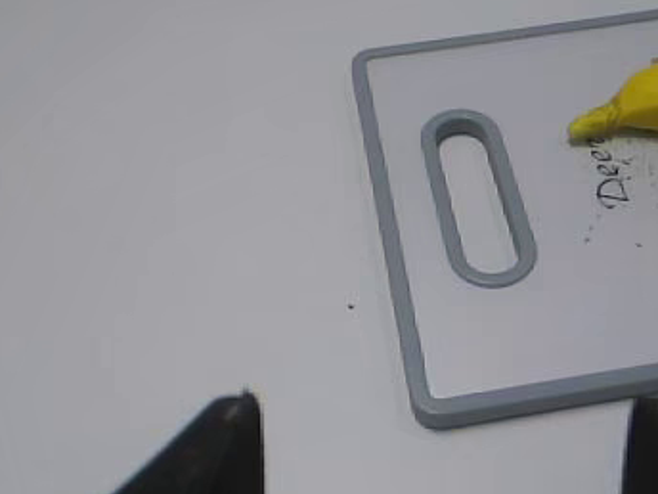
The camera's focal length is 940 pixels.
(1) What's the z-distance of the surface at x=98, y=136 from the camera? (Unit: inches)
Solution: 20.0
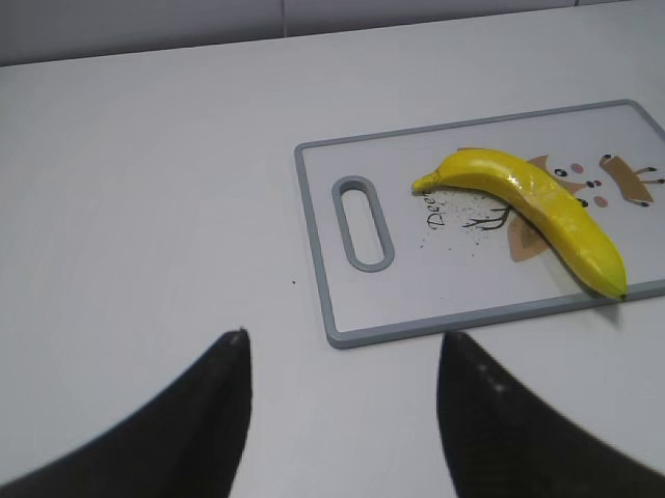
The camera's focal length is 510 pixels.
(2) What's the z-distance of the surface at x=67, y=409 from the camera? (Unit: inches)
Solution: 14.1
